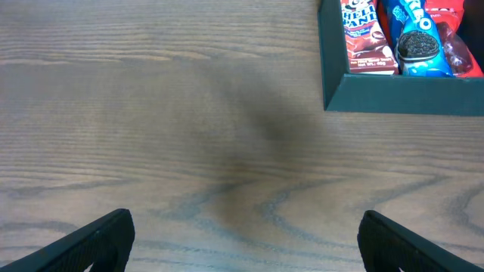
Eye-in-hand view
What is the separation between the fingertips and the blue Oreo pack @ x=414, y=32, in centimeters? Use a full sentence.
The blue Oreo pack @ x=414, y=32 lies roughly 29.7 centimeters from the fingertips.
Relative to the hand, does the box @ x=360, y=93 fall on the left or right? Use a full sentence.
Relative to the end effector, the box @ x=360, y=93 falls on the right.
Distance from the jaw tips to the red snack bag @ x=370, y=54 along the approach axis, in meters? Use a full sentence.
The red snack bag @ x=370, y=54 lies ahead of the gripper tips, along the gripper axis, by 0.230 meters.
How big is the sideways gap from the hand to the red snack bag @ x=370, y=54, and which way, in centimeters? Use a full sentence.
In the left-right direction, the red snack bag @ x=370, y=54 is displaced from the claw by 15.0 centimeters to the right.
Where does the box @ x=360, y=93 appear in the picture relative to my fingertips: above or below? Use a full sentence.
The box @ x=360, y=93 appears above the fingertips in the picture.
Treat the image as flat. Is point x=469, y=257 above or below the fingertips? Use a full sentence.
Point x=469, y=257 appears below the fingertips in the image.
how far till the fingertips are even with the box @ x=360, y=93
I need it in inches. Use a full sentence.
The axial distance from the jaws to the box @ x=360, y=93 is 8.0 inches.
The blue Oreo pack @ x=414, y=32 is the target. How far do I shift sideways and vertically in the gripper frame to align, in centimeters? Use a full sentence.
The alignment correction needed for the blue Oreo pack @ x=414, y=32 in the end effector's frame is 18.9 centimeters to the right and 5.7 centimeters up.
